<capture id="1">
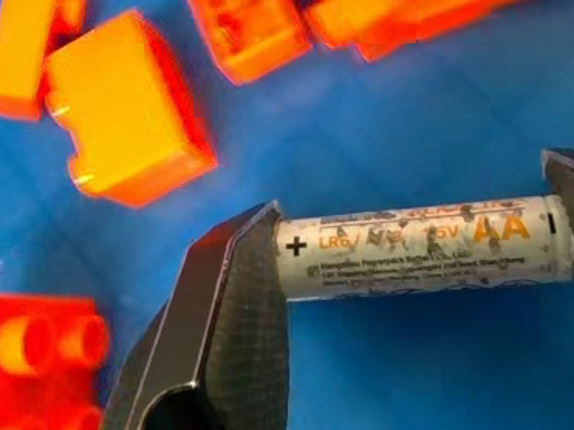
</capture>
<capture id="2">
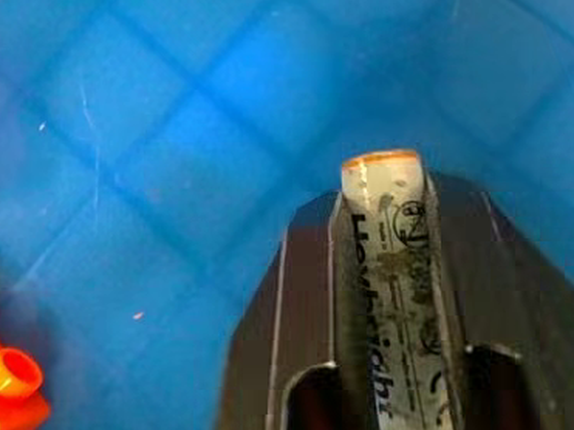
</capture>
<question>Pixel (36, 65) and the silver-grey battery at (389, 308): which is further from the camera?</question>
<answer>Pixel (36, 65)</answer>
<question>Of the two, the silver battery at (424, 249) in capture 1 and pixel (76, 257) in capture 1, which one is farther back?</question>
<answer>Pixel (76, 257) in capture 1</answer>
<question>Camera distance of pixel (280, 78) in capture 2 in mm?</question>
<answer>118 millimetres</answer>
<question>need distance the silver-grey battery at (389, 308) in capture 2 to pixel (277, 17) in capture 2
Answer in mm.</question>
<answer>62 millimetres</answer>
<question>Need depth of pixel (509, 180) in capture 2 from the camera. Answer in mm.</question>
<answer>108 millimetres</answer>
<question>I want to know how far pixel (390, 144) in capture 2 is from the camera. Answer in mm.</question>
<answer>112 millimetres</answer>
